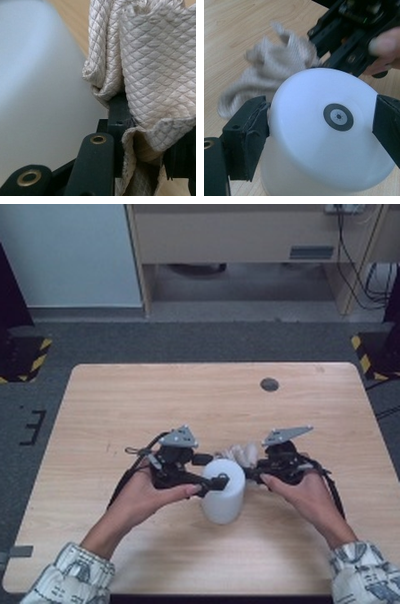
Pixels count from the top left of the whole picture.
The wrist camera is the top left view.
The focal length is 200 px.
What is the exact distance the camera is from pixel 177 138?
0.066 metres

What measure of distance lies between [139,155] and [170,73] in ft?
0.131

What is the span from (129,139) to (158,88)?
23 millimetres

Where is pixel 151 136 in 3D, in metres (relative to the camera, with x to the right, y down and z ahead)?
(0.020, 0.014, 0.069)

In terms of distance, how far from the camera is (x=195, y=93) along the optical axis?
5.7cm

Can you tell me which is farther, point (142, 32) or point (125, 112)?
point (125, 112)

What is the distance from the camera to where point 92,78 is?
0.266 feet

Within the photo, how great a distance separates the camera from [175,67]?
57mm

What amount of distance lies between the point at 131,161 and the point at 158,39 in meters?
0.048

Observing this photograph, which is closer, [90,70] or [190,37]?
[190,37]

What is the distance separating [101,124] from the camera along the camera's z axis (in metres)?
0.087

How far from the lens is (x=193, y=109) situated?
0.059 m

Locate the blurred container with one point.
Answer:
[3,92]

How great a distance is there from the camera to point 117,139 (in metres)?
0.075

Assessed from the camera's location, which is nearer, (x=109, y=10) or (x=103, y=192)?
(x=103, y=192)

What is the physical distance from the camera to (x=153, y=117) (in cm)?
6.8

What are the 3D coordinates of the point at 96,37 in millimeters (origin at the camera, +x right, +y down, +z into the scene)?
(0, -23, 73)

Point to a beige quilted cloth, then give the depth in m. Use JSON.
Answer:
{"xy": [169, 73], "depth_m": 0.058}

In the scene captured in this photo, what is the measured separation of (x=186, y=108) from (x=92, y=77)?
0.039m
